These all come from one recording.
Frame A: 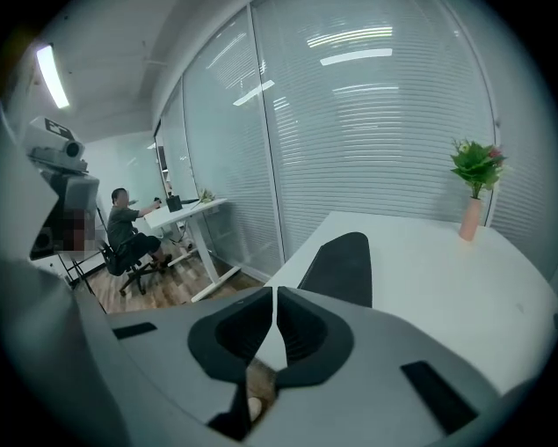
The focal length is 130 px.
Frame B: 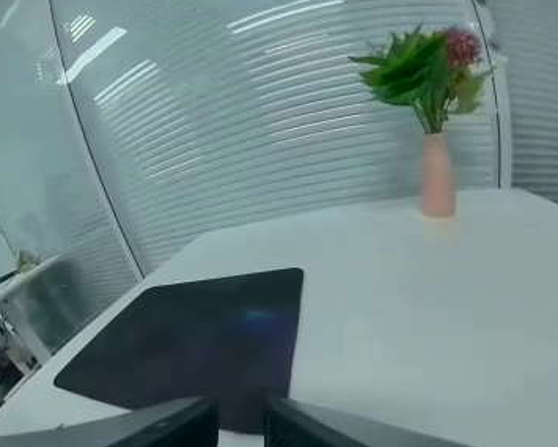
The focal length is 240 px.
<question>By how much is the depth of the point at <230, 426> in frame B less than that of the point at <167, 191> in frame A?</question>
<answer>267.5 centimeters.</answer>
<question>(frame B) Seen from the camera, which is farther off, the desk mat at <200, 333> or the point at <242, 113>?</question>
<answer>The point at <242, 113>.</answer>
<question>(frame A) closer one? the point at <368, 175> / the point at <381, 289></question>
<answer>The point at <381, 289>.</answer>
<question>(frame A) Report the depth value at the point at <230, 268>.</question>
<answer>Around 156.6 centimeters.</answer>
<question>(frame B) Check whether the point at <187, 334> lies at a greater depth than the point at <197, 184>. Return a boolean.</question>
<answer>False</answer>
